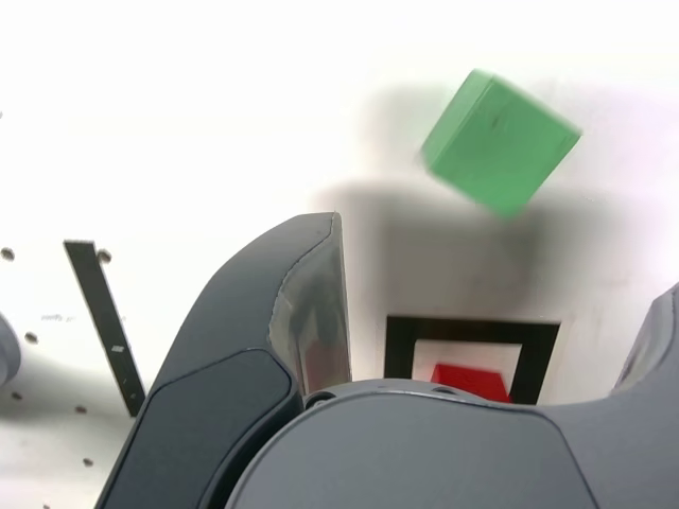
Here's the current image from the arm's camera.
1. how far is the green cube at pixel (x=495, y=142) from the thin black bar at pixel (x=81, y=253) in real life
In cm, please.
Around 23.4 centimetres
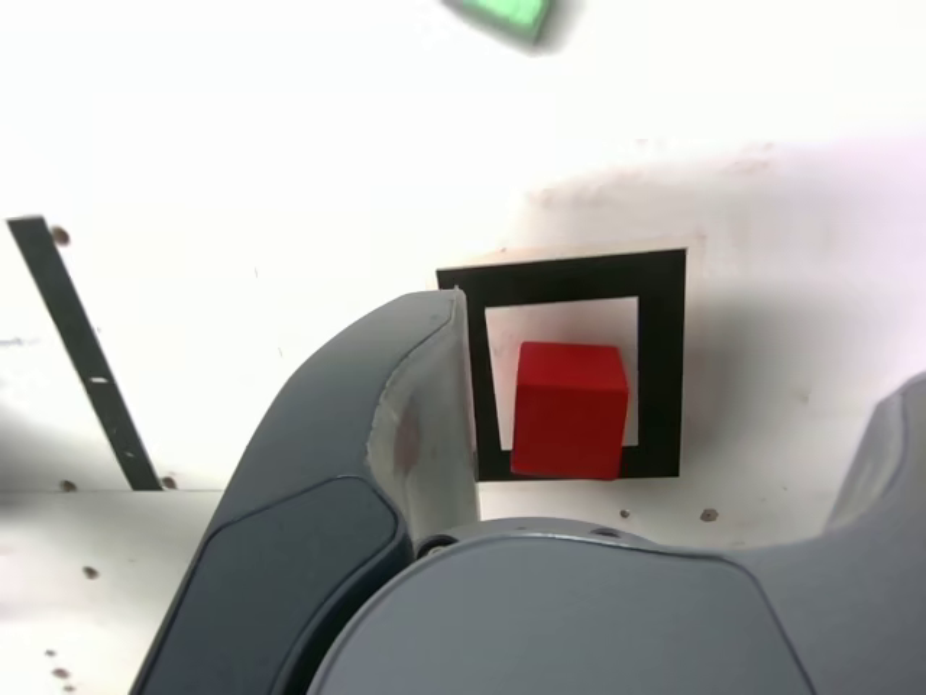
2. how far is the black bar at pixel (x=31, y=230) from the red cube at pixel (x=573, y=394) in real life
In cm, please.
Around 24.7 centimetres
